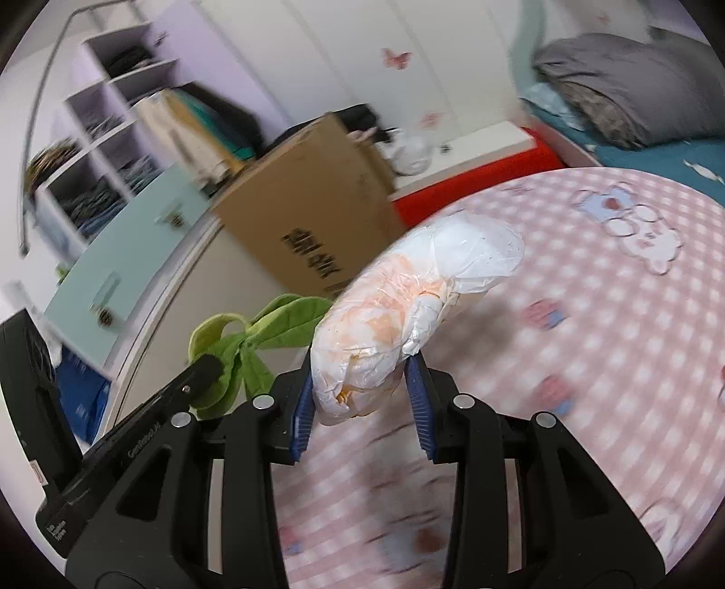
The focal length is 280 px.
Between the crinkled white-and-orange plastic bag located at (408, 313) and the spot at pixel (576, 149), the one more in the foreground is the crinkled white-and-orange plastic bag located at (408, 313).
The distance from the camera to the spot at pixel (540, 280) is 8 inches.
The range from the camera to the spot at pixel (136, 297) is 25 inches.
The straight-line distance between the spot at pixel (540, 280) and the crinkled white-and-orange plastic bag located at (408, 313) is 6 inches.
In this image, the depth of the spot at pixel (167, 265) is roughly 30 inches.
